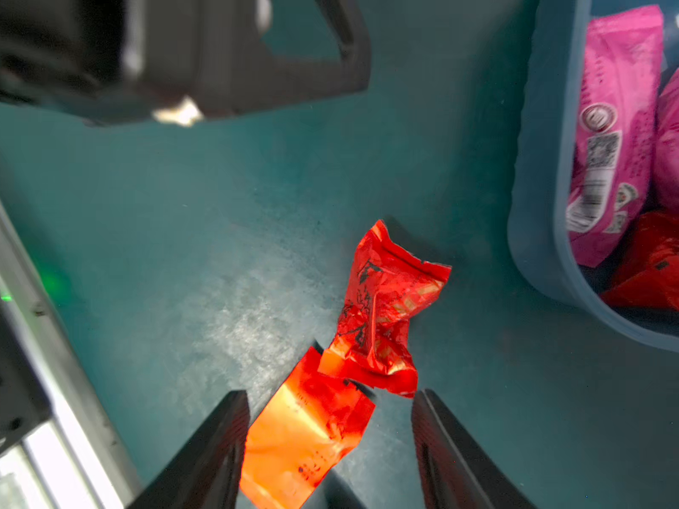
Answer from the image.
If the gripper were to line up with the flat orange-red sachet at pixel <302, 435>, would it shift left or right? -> left
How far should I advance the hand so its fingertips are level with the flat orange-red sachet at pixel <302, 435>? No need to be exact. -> roughly 0.05 meters
